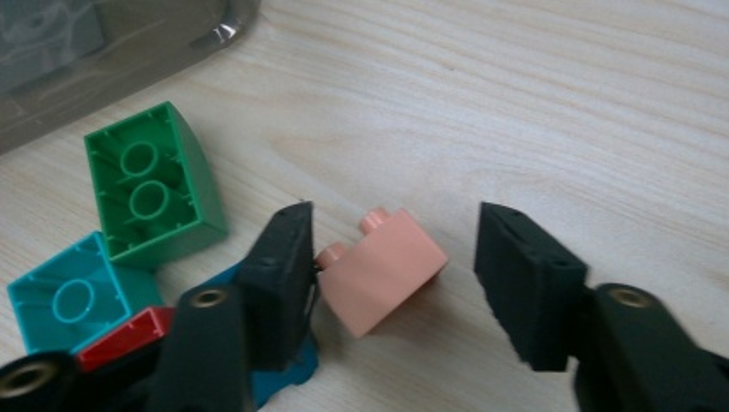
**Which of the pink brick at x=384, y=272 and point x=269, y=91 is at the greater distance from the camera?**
Out of the pink brick at x=384, y=272 and point x=269, y=91, the one further from the camera is point x=269, y=91.

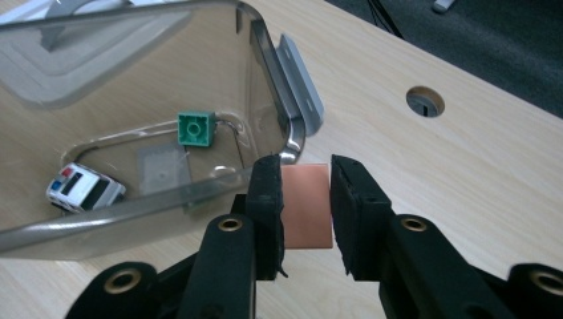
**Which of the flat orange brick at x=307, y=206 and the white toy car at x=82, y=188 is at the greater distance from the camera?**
Out of the flat orange brick at x=307, y=206 and the white toy car at x=82, y=188, the one further from the camera is the white toy car.

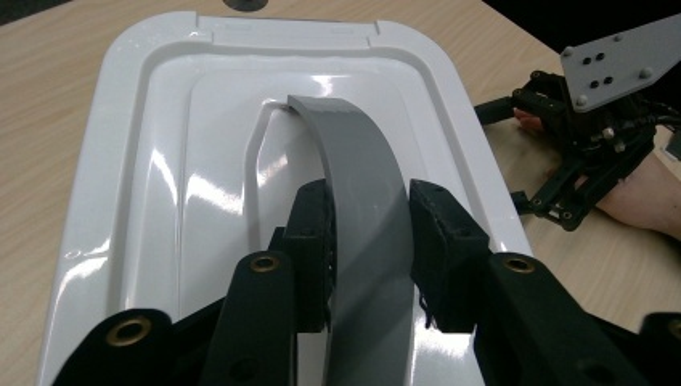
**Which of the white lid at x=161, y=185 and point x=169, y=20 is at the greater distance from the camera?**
Out of the white lid at x=161, y=185 and point x=169, y=20, the one further from the camera is point x=169, y=20.

